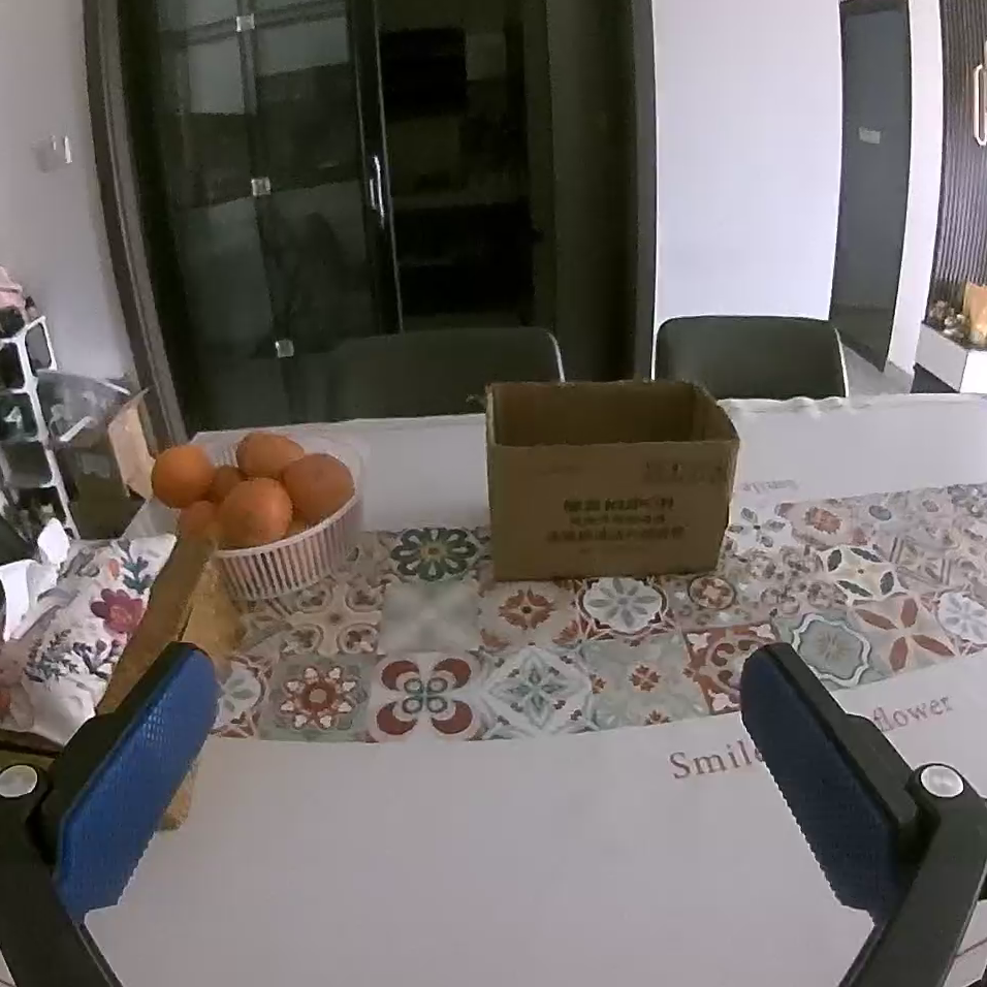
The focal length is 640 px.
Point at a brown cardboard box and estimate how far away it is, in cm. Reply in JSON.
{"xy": [608, 476], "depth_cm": 56.3}
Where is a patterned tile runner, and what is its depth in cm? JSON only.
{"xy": [413, 643], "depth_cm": 56.4}
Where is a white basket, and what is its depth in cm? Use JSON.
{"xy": [287, 565], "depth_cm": 60.1}
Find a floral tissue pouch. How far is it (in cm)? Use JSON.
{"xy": [40, 680], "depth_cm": 33.4}
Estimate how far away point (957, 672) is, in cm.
45.0
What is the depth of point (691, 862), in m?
0.354
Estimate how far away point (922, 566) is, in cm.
58.5
